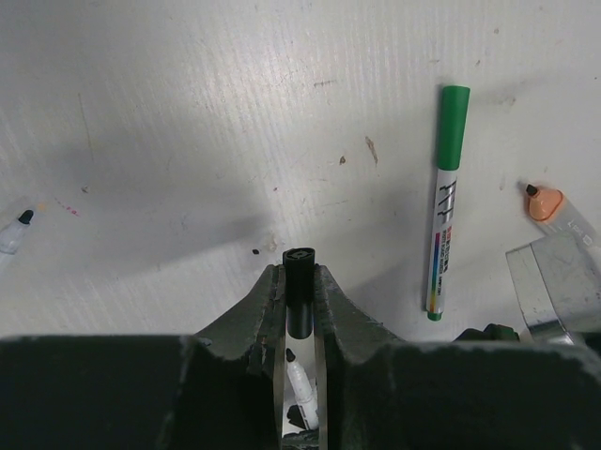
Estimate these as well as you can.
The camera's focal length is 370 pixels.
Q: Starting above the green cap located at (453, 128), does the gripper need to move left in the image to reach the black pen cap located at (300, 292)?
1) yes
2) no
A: 1
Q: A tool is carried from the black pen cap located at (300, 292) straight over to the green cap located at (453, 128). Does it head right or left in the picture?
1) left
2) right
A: 2
